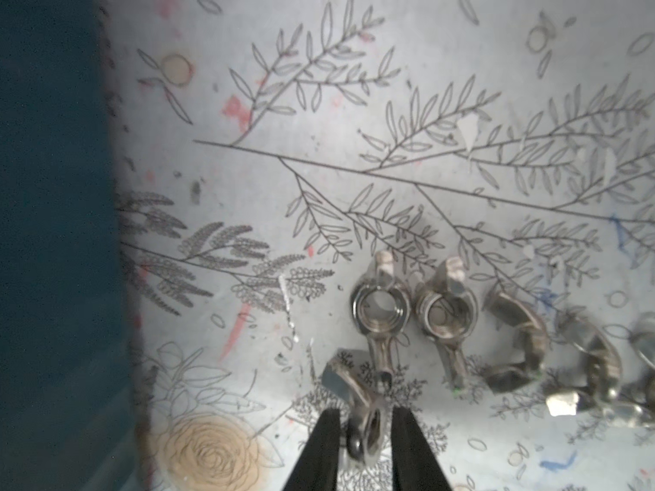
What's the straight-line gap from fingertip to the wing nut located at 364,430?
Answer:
0.002 meters
